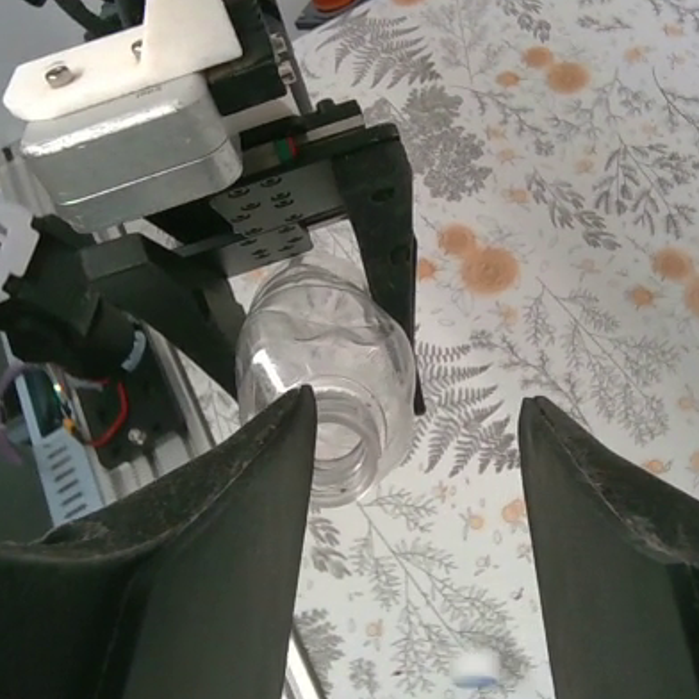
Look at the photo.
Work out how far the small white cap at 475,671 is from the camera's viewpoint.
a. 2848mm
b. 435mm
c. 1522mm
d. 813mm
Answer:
b.
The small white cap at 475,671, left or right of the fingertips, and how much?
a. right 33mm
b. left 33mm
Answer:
a.
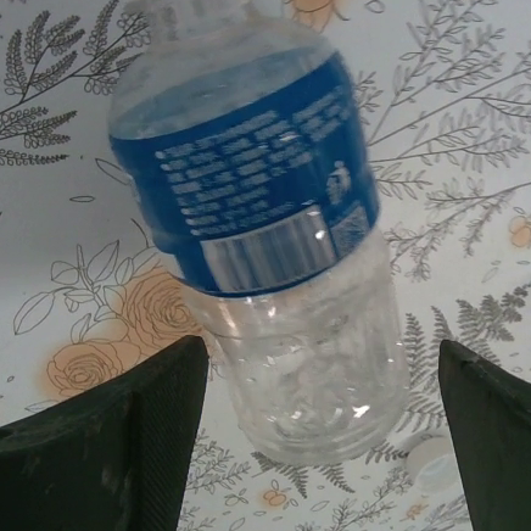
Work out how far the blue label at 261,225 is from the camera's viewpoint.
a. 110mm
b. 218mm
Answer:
a.
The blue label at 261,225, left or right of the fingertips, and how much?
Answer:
left 14mm
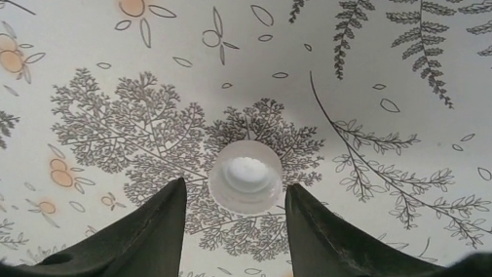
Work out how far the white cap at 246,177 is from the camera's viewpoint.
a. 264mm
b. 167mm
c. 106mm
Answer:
b.
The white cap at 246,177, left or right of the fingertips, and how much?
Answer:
right 4mm
